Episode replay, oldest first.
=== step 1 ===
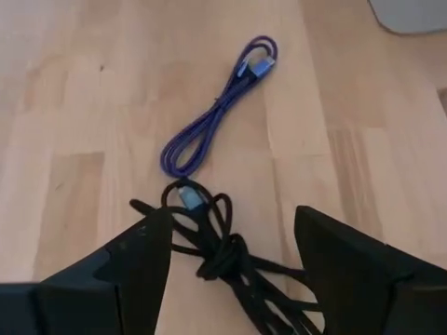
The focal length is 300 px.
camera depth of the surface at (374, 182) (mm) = 230
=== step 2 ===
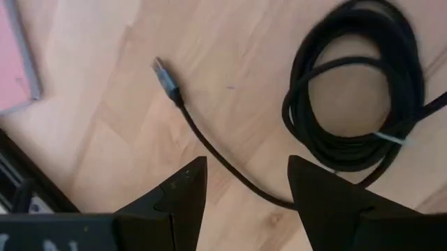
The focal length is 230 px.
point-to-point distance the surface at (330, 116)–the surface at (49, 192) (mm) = 295
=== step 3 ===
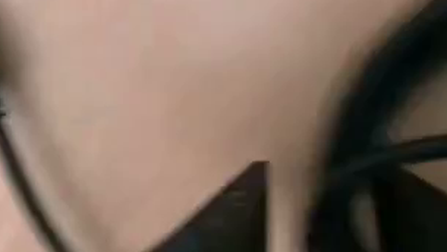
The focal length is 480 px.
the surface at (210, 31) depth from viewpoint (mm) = 111
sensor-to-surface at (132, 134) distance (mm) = 123
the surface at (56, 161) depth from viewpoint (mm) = 131
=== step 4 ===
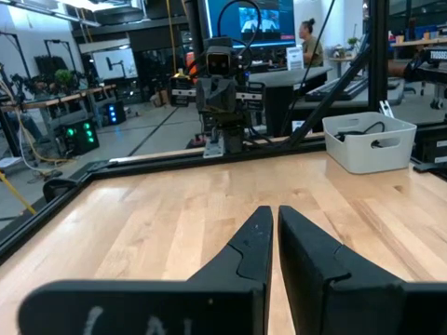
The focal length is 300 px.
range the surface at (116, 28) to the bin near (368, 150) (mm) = 5372
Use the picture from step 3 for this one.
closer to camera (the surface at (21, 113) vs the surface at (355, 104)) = surface at (355, 104)
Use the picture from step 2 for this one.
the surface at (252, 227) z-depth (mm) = 176
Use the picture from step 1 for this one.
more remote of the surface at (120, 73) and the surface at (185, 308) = surface at (120, 73)
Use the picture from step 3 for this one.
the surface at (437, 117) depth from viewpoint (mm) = 101
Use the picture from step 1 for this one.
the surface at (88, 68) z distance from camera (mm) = 294
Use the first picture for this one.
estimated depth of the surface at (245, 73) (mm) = 269
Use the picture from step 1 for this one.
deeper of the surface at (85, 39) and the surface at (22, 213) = surface at (85, 39)
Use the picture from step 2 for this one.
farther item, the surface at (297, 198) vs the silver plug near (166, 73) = silver plug near (166, 73)
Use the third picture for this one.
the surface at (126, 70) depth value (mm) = 119
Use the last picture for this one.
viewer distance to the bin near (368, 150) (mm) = 549
